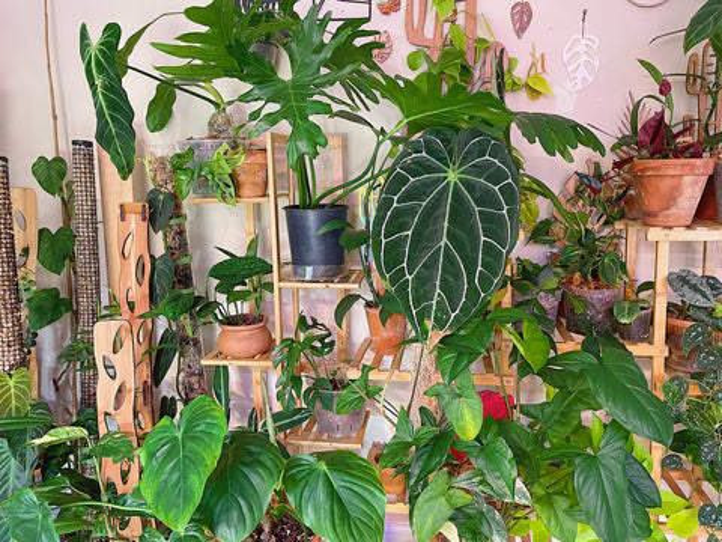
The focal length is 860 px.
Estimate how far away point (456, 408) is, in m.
1.592
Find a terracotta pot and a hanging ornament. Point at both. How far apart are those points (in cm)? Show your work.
Terracotta pot: at (670, 188), depth ≈ 186.4 cm
Hanging ornament: at (581, 57), depth ≈ 206.6 cm
Difference across the image ≈ 36.4 cm
Depth difference = 206.6 − 186.4 = 20.2 cm
Distance = √(difference across the image² + depth difference²) = √(36.4² + 20.2²) = 41.6 cm
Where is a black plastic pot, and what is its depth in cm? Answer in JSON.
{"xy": [315, 246], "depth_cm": 190.1}
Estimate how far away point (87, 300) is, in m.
2.160
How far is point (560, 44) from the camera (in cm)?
206.9
